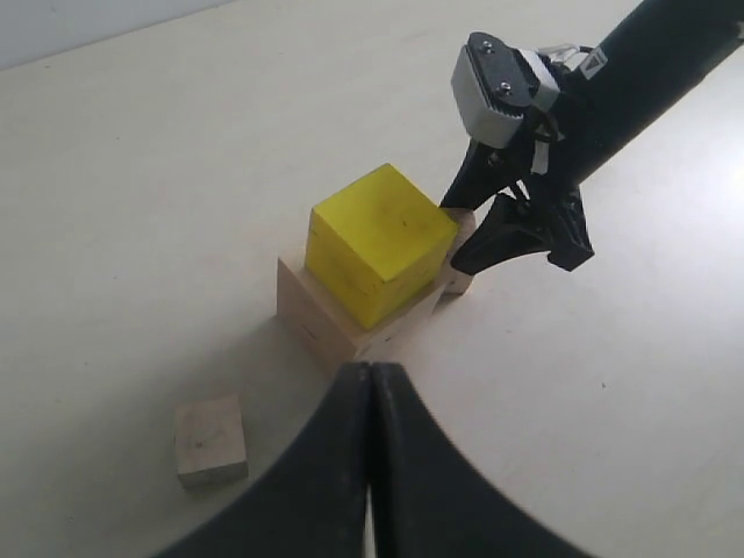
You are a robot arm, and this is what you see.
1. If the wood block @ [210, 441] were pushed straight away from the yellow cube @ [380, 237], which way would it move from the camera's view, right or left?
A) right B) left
B)
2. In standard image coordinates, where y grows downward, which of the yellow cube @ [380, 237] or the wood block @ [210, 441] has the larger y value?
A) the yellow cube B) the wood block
B)
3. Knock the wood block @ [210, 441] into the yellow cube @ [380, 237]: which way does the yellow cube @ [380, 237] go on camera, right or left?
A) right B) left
A)
